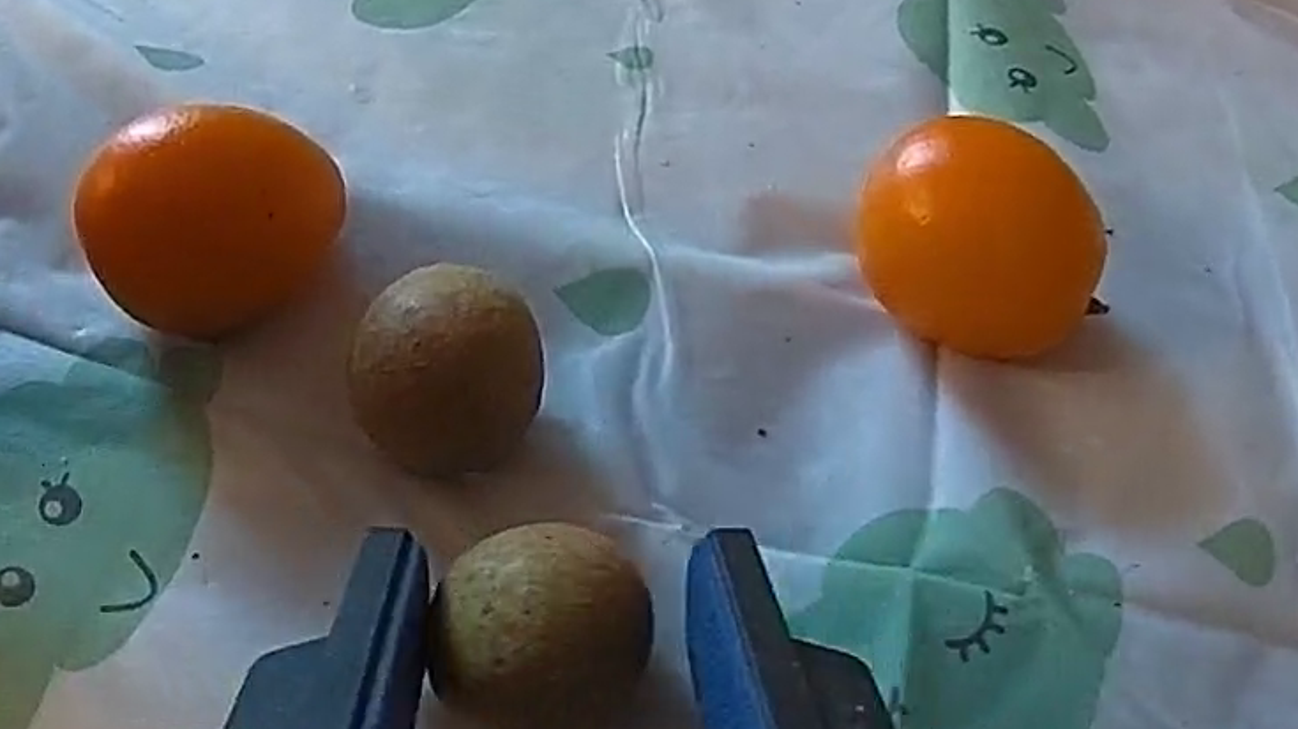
Input: open gripper how much for the small brownish-yellow fruit at column 539, row 627? No need to be exact. Use a full sentence.
Output: From the image, the width of the small brownish-yellow fruit at column 539, row 627 is estimated at 1 in.
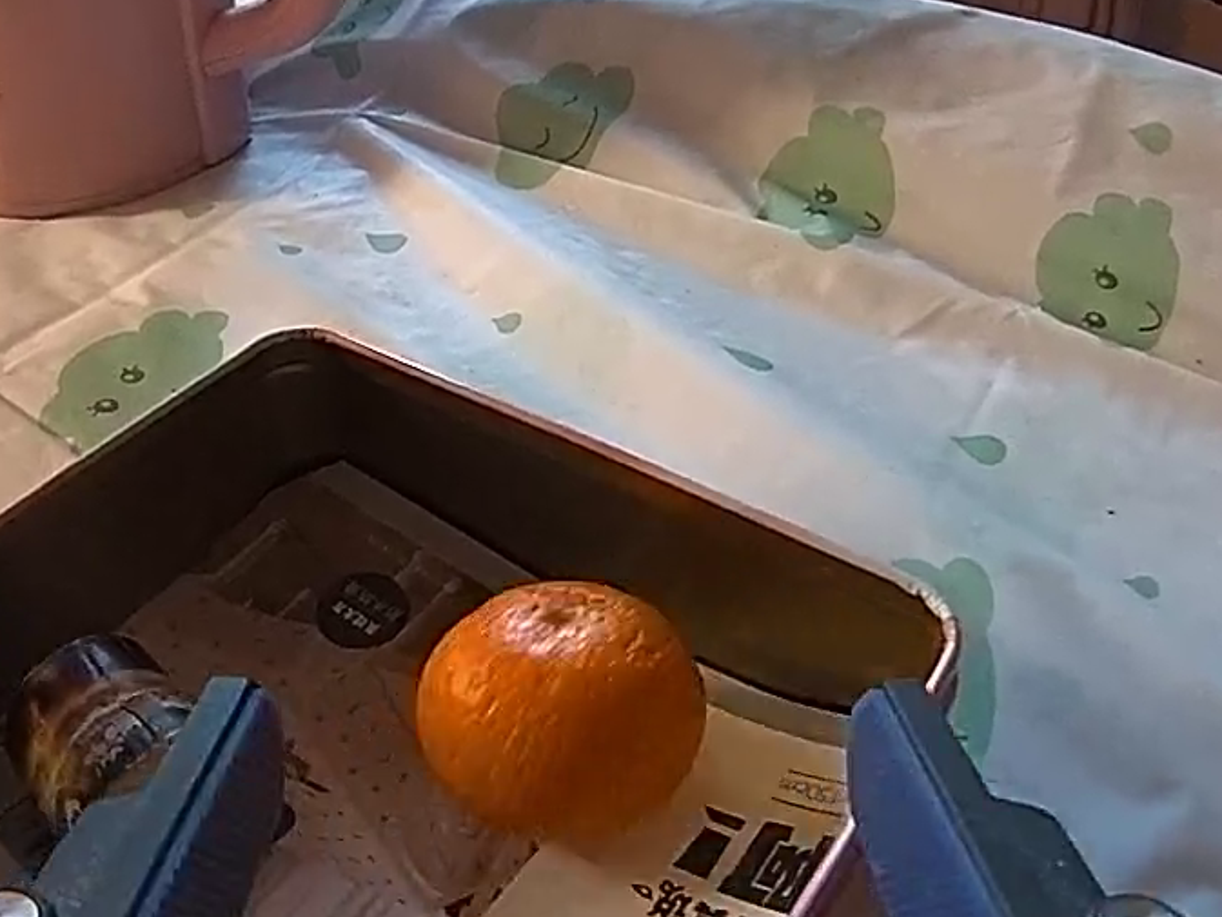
Input: open gripper how much for the orange at column 561, row 709? No need to be exact. Use a full sentence.
Output: From the image, the width of the orange at column 561, row 709 is estimated at 2 in.
